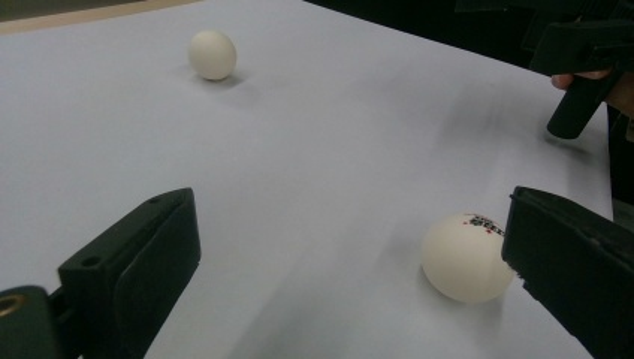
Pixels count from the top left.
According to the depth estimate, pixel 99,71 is 273 mm from the camera.
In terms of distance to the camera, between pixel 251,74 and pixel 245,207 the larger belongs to pixel 251,74.
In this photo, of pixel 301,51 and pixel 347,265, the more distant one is pixel 301,51.
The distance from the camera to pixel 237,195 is 189 mm.
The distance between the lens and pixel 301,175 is 209 mm.
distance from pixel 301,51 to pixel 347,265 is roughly 270 mm
